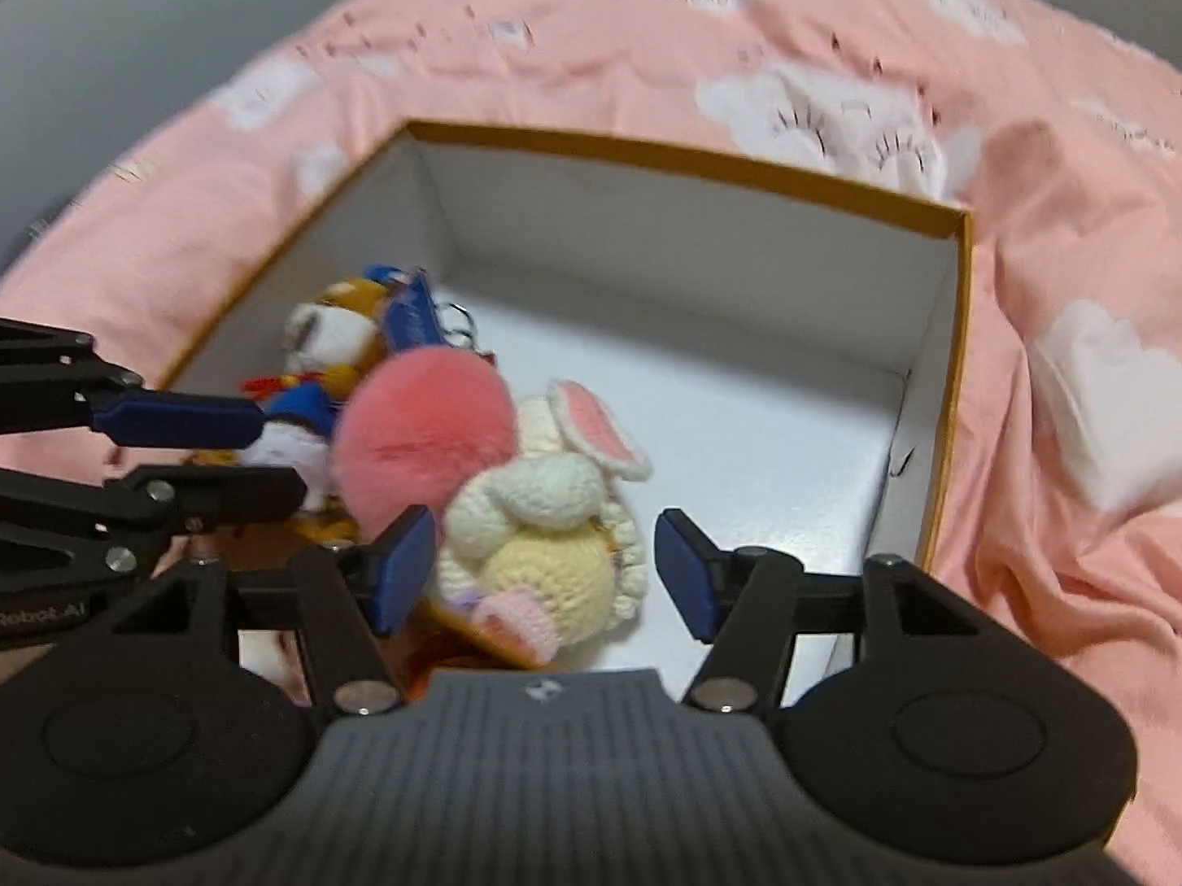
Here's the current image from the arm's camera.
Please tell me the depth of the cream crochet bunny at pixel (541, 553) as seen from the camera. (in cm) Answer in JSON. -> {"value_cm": 21.1}
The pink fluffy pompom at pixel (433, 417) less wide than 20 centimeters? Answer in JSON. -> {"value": true}
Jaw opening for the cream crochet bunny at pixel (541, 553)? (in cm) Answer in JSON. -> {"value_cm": 7.6}
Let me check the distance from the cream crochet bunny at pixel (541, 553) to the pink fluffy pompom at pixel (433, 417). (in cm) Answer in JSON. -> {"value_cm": 6.4}
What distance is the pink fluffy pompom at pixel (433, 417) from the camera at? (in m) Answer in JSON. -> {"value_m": 0.227}
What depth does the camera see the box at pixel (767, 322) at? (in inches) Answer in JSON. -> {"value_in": 12.3}
